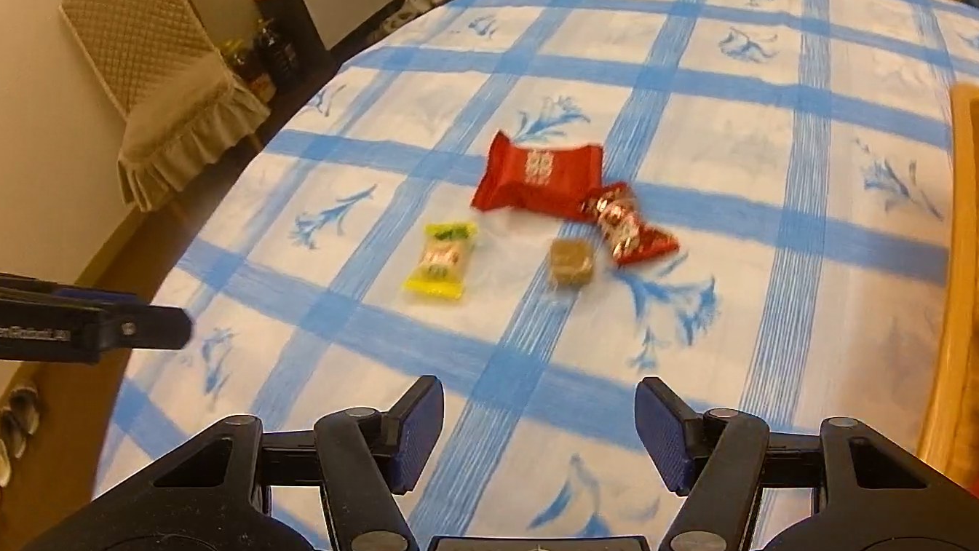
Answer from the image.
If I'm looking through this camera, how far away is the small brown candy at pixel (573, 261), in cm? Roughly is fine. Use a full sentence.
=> In this image, the depth of the small brown candy at pixel (573, 261) is roughly 26 centimetres.
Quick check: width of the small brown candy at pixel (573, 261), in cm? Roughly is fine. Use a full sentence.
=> Width-wise, the small brown candy at pixel (573, 261) comes in at 2 centimetres.
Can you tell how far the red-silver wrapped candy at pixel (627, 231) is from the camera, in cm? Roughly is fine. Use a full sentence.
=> Relative to the camera, the red-silver wrapped candy at pixel (627, 231) sits at a depth of 26 centimetres.
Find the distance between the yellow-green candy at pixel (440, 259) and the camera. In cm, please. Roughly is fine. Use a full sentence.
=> The z-distance from the camera to the yellow-green candy at pixel (440, 259) is 28 centimetres.
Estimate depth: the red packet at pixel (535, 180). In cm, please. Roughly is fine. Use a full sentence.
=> The z-distance from the camera to the red packet at pixel (535, 180) is 29 centimetres.
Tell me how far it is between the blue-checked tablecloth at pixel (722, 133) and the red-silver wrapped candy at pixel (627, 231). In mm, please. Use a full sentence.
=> A straight line from the blue-checked tablecloth at pixel (722, 133) to the red-silver wrapped candy at pixel (627, 231) would be 109 millimetres long.
